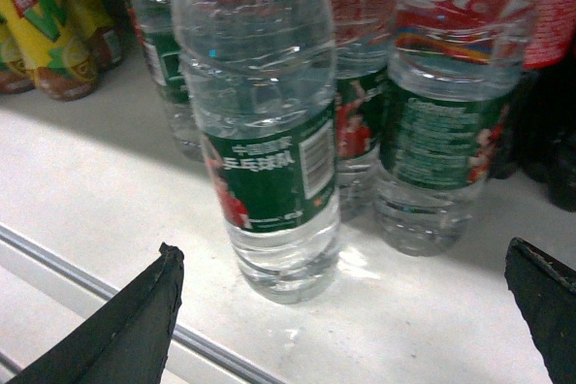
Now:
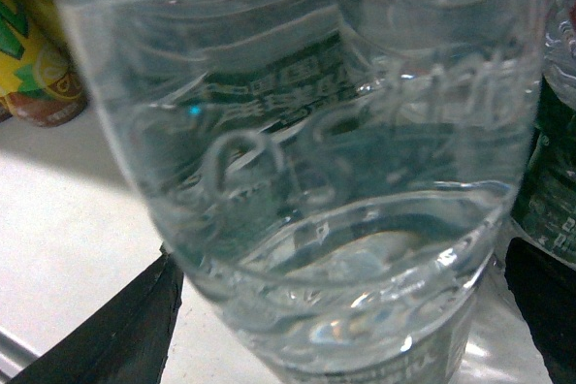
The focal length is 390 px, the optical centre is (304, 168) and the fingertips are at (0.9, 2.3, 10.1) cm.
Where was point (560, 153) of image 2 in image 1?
[396, 112]
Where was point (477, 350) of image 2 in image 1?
[358, 261]
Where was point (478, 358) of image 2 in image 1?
[357, 265]
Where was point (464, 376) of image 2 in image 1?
[345, 274]
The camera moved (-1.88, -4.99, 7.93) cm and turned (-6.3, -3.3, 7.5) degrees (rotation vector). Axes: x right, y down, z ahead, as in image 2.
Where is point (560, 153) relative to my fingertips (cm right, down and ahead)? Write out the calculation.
Match in image 1: (396, 112)
Lens distortion: small
With the camera's turn undone = (396, 112) rotated by (6.3, 3.3, -7.5) degrees = (411, 53)
Shift in x = 411 - 560 = -149 px
Pixels from centre = 411 - 304 = 107 px
Depth = (focal length · move right - pixels from centre · move ahead) / shift = (390 · (-1.88) - 107 · 7.93) / (-149) = (-733.2 - 848.51) / (-149) = -1581.71 / (-149) = 10.6 cm
Right of the camera = (x - centre x) · depth / focal length = (560 - 304) · 10.6 / 390 = 7.0 cm
Down from the camera = (y - centre y) · depth / focal length = (153 - 168) · 10.6 / 390 = -0.4 cm
From the fingertips = (right, down, depth) - fingertips = (7.0, -0.4, 10.6) - (0.9, 2.3, 10.1) = (6.1, -2.7, 0.5) cm
If I closed now, would that point be between the fingertips? no
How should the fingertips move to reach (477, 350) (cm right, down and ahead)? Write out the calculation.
Match in image 1: (358, 261)
Lens distortion: small
With the camera's turn undone = (358, 261) rotated by (6.3, 3.3, -7.5) degrees = (389, 208)
Shift in y = 208 - 350 = -142 px
Pixels from centre = 208 - 168 = 40 px
Depth = (focal length · move down - pixels from centre · move ahead) / shift = (390 · (-4.99) - 40 · 7.93) / (-142) = (-1946.1 - 317.2) / (-142) = -2263.3 / (-142) = 15.9 cm
Right of the camera = (x - centre x) · depth / focal length = (477 - 304) · 15.9 / 390 = 7.1 cm
Down from the camera = (y - centre y) · depth / focal length = (350 - 168) · 15.9 / 390 = 7.4 cm
From the fingertips = (right, down, depth) - fingertips = (7.1, 7.4, 15.9) - (0.9, 2.3, 10.1) = (6.2, 5.1, 5.8) cm
If I closed now, would that point be between the fingertips? no
